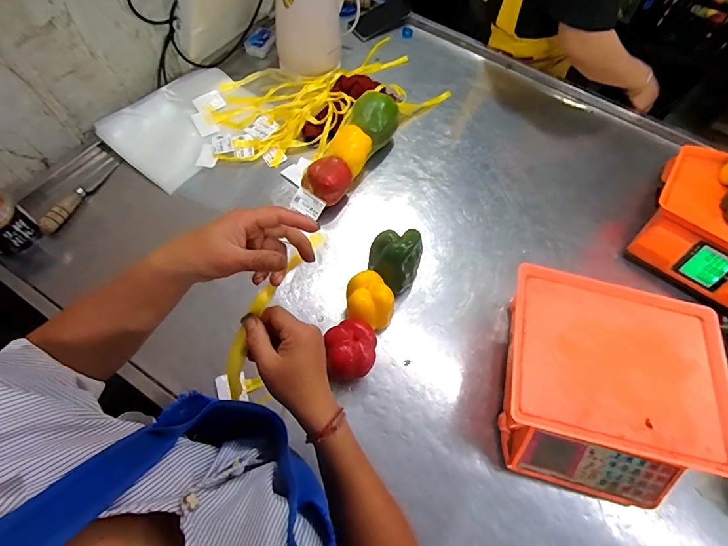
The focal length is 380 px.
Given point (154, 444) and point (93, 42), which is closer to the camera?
point (154, 444)

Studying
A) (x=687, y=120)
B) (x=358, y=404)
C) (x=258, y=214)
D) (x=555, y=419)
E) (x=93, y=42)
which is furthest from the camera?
(x=687, y=120)

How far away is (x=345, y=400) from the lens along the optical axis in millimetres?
602

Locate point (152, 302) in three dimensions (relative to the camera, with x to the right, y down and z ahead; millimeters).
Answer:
(-201, 28, 367)

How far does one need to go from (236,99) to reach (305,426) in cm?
76.8

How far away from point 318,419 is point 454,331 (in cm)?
37.7

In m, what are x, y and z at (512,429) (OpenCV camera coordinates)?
(0.218, 0.230, 0.563)

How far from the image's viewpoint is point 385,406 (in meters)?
0.597

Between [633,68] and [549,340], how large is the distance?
698 mm

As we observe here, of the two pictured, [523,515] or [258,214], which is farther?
[523,515]

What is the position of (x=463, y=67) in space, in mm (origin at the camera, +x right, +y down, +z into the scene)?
(254, -524, 978)

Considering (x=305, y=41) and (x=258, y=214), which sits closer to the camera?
(x=258, y=214)

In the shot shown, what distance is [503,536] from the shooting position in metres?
0.532

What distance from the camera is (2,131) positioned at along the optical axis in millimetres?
642

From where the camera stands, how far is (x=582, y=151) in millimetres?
885

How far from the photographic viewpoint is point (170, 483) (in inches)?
9.78

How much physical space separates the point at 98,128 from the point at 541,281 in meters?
0.852

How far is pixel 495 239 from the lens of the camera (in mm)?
750

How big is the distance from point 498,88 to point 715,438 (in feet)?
2.713

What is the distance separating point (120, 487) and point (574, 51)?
1060 mm

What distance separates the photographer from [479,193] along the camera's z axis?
0.801 metres

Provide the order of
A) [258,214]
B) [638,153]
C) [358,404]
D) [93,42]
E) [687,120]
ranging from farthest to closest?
[687,120] > [638,153] > [93,42] > [358,404] > [258,214]

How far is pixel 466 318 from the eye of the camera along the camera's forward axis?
676 millimetres
